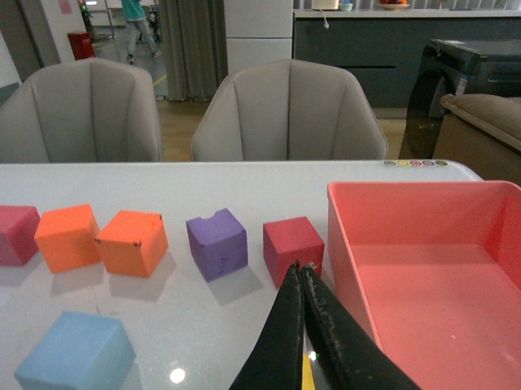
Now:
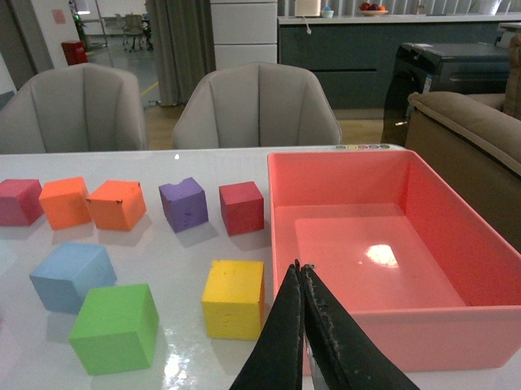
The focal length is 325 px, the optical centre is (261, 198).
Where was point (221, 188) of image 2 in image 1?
[266, 225]
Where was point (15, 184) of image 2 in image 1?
[6, 213]
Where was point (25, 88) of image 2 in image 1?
[26, 85]
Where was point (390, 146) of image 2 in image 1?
[448, 163]
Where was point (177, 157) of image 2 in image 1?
[201, 171]
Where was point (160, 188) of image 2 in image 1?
[188, 223]
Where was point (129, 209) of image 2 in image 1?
[149, 250]
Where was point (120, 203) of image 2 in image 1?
[139, 246]
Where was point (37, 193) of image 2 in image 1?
[32, 226]
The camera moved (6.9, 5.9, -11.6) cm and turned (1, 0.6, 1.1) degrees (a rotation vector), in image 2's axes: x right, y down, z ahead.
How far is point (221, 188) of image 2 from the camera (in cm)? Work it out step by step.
Match in image 1: (266, 225)
Lens distortion: small
Without the rotation = (266, 225) rotated by (-1, -0.6, -1.1) degrees = (263, 231)
Disparity in y = 231 − 188 = 43 px
Pixels from centre = 231 − 198 = 33 px
Depth = (focal length × move down − pixels from centre × move ahead) ÷ disparity = (325 × 5.9 − 33 × (-11.6)) ÷ 43 = (1917.5 − (-382.8)) ÷ 43 = 2300.3 ÷ 43 = 53.5 cm
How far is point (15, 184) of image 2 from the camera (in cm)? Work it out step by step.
Match in image 1: (6, 213)
Lens distortion: small
Without the rotation = (6, 213) rotated by (-1, -0.6, -1.1) degrees = (1, 224)
Disparity in y = 224 − 184 = 40 px
Pixels from centre = 224 − 198 = 26 px
Depth = (focal length × move down − pixels from centre × move ahead) ÷ disparity = (325 × 5.9 − 26 × (-11.6)) ÷ 40 = (1917.5 − (-301.6)) ÷ 40 = 2219.1 ÷ 40 = 55.5 cm
